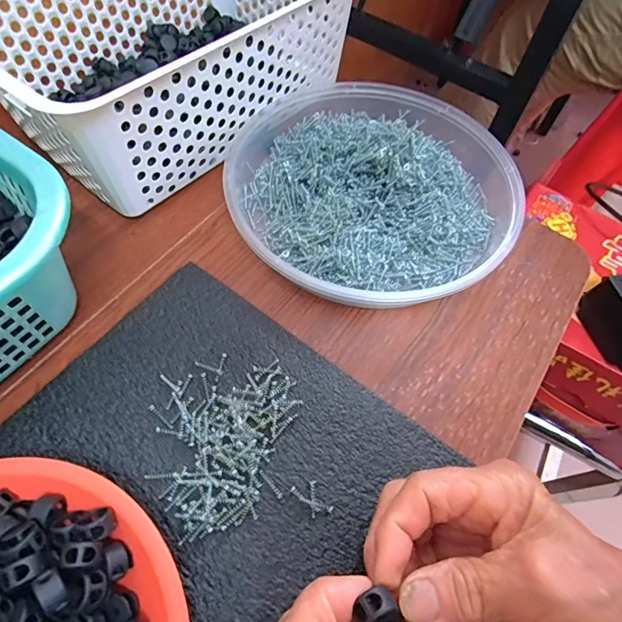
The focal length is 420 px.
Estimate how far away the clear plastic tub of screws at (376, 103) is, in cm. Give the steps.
Endpoints: (223, 196), (524, 196)
Actual size ≈ 25.4 cm
Size in pixels = 524 − 223 = 301 px
Depth = focal length × actual size ÷ size in pixels = 420 × 25.4 ÷ 301 = 35.4 cm
